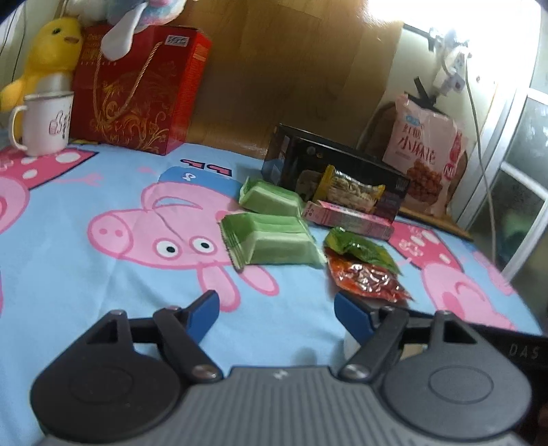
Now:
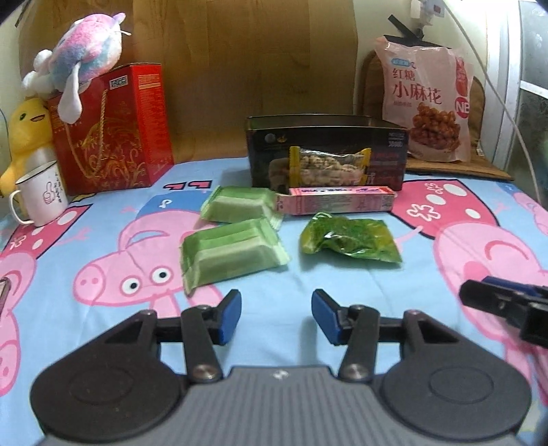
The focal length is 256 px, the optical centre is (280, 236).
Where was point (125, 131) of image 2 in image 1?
[161, 91]
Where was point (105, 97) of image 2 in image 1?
[156, 49]
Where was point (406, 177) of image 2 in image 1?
[395, 217]
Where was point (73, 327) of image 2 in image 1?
[92, 281]
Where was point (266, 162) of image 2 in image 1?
[298, 170]
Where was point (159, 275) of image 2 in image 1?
[201, 245]
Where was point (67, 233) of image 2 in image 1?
[71, 173]
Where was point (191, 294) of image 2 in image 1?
[241, 270]
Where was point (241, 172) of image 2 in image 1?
[254, 171]
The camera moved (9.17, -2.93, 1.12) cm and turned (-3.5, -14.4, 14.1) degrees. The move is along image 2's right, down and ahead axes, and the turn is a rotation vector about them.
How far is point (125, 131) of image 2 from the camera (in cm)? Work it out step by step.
Same point in image 1: (161, 91)
Lens distortion: too large to triangulate
Depth ≈ 30.4 cm
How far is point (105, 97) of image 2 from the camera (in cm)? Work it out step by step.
Same point in image 1: (156, 49)
Lens distortion: too large to triangulate
Depth ≈ 26.9 cm
